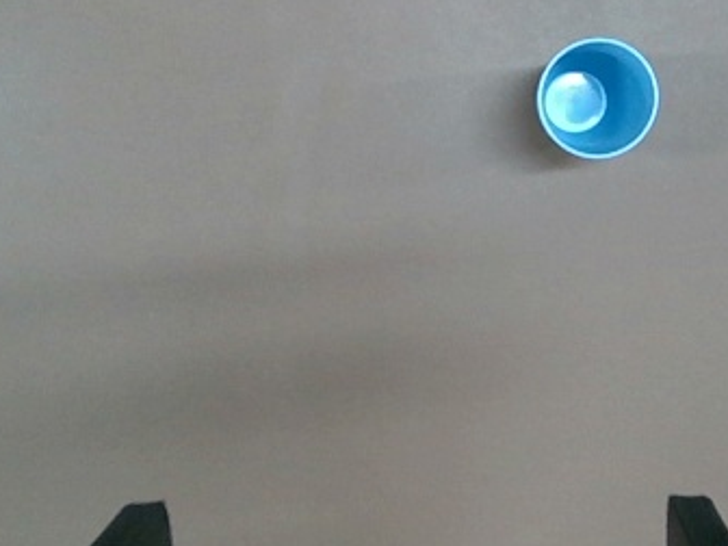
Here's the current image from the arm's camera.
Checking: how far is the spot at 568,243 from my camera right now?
about 0.651 m
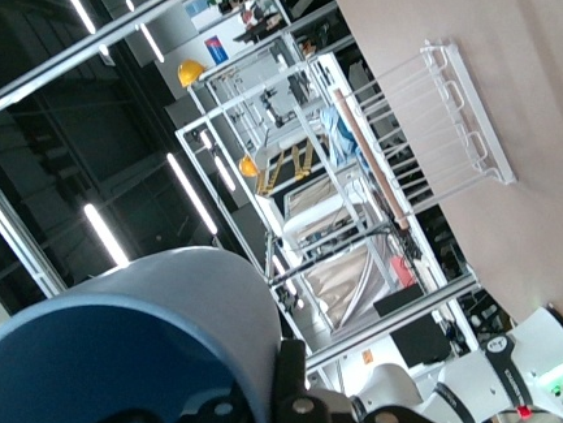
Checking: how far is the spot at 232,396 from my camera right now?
about 0.126 m
